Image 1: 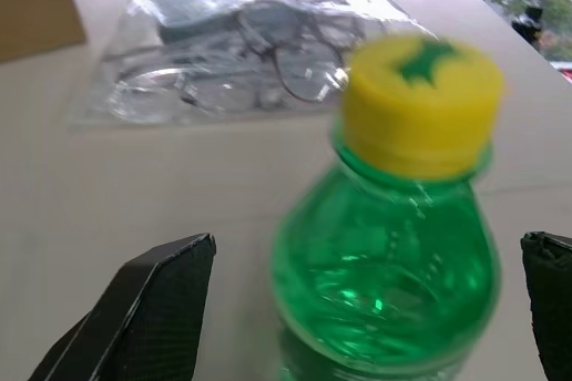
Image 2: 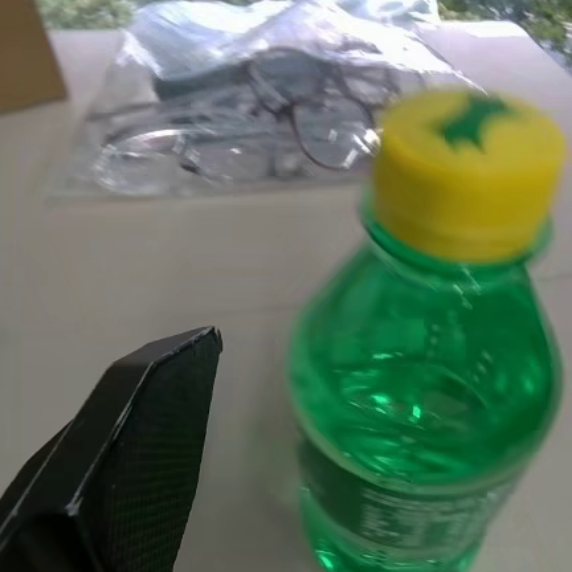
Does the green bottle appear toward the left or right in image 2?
Right.

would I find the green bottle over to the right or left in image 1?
Right.

